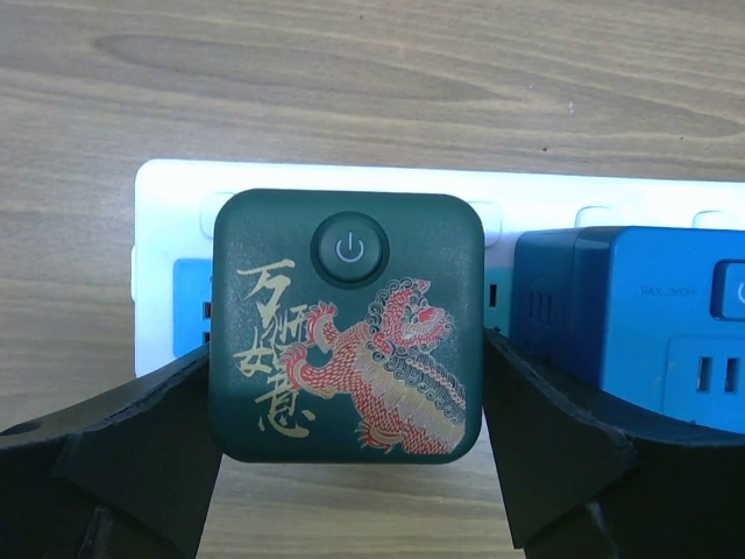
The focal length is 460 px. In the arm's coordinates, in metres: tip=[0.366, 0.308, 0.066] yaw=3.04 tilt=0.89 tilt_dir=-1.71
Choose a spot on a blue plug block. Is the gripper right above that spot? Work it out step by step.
Blue plug block: pixel (634, 316)
Going straight down, the gripper lands at: (358, 342)
Gap right in the image ~ 0.058 m
Gap up in the image ~ 0.010 m
Image right, in the arm's axes = (cos(yaw), sin(yaw)) = (cos(3.04), sin(3.04)) = (-0.995, 0.101)
Image up, in the arm's axes = (-sin(yaw), cos(yaw)) = (-0.101, -0.995)
Move = gap right * image right + gap up * image up = 0.058 * (-0.995, 0.101) + 0.010 * (-0.101, -0.995) = (-0.059, -0.004) m
Target = tip + move = (0.366, 0.308) + (-0.059, -0.004) = (0.307, 0.304) m
Length of the move = sqrt((-0.059)**2 + (-0.004)**2) = 0.059 m
Lined up (within 0.02 m)? 0.059 >= 0.02, so no
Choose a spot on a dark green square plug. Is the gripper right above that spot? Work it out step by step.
Dark green square plug: pixel (347, 327)
Going straight down, the gripper lands at: (358, 342)
Gap right in the image ~ -0.002 m
Gap up in the image ~ 0.009 m
Image right, in the arm's axes = (cos(yaw), sin(yaw)) = (cos(3.04), sin(3.04)) = (-0.995, 0.101)
Image up, in the arm's axes = (-sin(yaw), cos(yaw)) = (-0.101, -0.995)
Move = gap right * image right + gap up * image up = -0.002 * (-0.995, 0.101) + 0.009 * (-0.101, -0.995) = (0.001, -0.009) m
Target = tip + move = (0.366, 0.308) + (0.001, -0.009) = (0.367, 0.299) m
Length of the move = sqrt(0.001**2 + (-0.009)**2) = 0.009 m
Lined up (within 0.02 m)? 0.009 < 0.02, so yes
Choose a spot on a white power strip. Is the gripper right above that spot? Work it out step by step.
White power strip: pixel (350, 175)
Going straight down, the gripper lands at: (358, 342)
Gap right in the image ~ -0.002 m
Gap up in the image ~ 0.059 m
Image right, in the arm's axes = (cos(yaw), sin(yaw)) = (cos(3.04), sin(3.04)) = (-0.995, 0.101)
Image up, in the arm's axes = (-sin(yaw), cos(yaw)) = (-0.101, -0.995)
Move = gap right * image right + gap up * image up = -0.002 * (-0.995, 0.101) + 0.059 * (-0.101, -0.995) = (-0.004, -0.059) m
Target = tip + move = (0.366, 0.308) + (-0.004, -0.059) = (0.362, 0.249) m
Length of the move = sqrt((-0.004)**2 + (-0.059)**2) = 0.059 m
Lined up (within 0.02 m)? 0.059 >= 0.02, so no
